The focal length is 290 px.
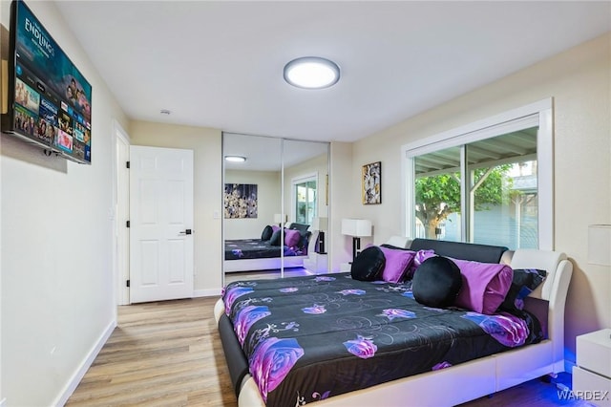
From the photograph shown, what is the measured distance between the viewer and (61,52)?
1747 mm

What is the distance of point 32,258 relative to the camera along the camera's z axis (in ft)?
4.97

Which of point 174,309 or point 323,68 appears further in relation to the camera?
point 174,309

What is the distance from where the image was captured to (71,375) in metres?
1.99

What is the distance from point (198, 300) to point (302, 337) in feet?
9.44

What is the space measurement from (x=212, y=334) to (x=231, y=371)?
1175 mm

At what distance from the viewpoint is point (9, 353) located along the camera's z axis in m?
1.32

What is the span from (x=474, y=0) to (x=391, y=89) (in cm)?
122

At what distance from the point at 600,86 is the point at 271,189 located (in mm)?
3942

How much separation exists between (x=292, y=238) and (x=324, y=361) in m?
3.52

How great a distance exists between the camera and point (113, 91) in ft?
9.75

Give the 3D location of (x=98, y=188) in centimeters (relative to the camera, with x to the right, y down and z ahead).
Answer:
(-184, -13, 258)

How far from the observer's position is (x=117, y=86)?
9.39ft

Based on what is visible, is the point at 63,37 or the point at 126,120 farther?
the point at 126,120

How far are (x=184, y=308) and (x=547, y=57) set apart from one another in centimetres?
453

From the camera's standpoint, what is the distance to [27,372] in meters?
1.46

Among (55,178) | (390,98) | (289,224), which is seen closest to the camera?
(55,178)

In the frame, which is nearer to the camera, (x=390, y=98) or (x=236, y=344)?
(x=236, y=344)

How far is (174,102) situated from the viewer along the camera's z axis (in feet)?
10.8

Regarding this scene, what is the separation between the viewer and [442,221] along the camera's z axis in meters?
3.48

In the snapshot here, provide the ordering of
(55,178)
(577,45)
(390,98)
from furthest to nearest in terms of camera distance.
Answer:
(390,98), (577,45), (55,178)

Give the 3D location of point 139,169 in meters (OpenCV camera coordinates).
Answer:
(-2.23, -0.46, 3.89)

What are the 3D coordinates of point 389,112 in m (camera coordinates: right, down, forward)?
(1.04, -1.12, 3.57)
